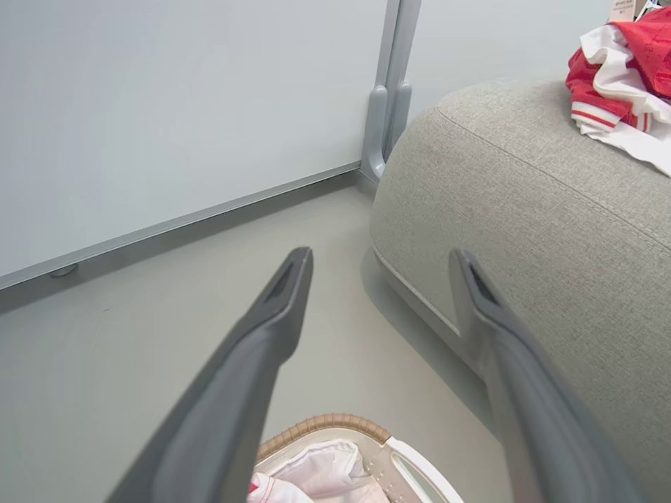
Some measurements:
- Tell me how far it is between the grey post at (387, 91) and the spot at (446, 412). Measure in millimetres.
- 575 millimetres
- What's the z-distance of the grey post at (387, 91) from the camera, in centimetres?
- 66 centimetres
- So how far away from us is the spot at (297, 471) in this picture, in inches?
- 12 inches
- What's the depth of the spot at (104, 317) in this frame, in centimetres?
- 52 centimetres
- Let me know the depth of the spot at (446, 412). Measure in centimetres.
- 46 centimetres
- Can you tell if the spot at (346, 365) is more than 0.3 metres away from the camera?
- yes
